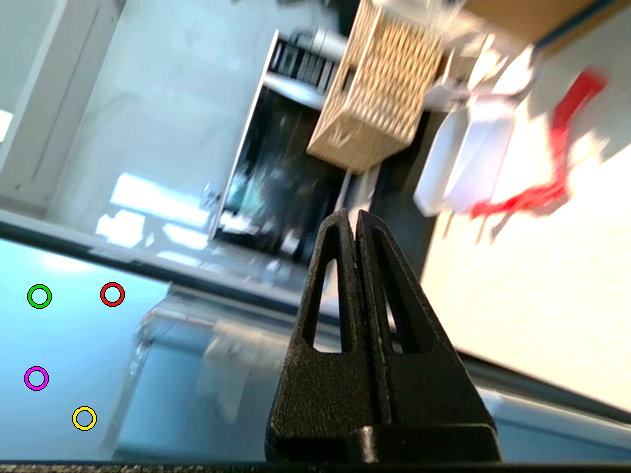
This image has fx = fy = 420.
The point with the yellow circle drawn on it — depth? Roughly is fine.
The z-distance from the camera to the point with the yellow circle drawn on it is 660 millimetres.

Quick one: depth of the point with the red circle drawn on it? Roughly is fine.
In this image, the depth of the point with the red circle drawn on it is roughly 691 millimetres.

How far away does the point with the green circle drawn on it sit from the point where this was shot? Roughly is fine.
In this image, the depth of the point with the green circle drawn on it is roughly 659 millimetres.

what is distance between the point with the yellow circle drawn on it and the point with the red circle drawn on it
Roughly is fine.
A straight line from the point with the yellow circle drawn on it to the point with the red circle drawn on it would be 196 millimetres long.

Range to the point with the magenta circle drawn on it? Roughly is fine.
Looking through the camera, the point with the magenta circle drawn on it is about 646 millimetres away.

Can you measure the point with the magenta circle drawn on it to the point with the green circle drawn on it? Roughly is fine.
The estimated distance from the point with the green circle drawn on it to the point with the magenta circle drawn on it is 125 millimetres.

